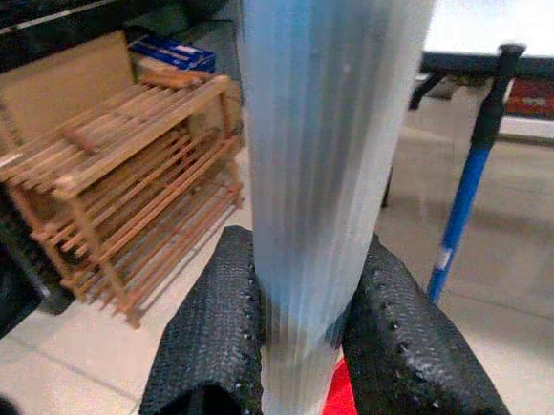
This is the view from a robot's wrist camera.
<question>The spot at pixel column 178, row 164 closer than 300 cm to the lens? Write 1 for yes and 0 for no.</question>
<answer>1</answer>
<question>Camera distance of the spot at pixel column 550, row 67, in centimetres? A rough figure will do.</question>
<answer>About 34 cm.</answer>
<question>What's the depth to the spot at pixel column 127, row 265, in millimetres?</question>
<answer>About 1076 mm.</answer>
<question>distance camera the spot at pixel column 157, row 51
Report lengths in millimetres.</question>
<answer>About 1193 mm.</answer>
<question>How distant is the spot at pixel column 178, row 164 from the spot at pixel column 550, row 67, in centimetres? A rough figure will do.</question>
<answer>About 93 cm.</answer>
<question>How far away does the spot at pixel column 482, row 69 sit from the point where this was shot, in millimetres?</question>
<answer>About 364 mm.</answer>
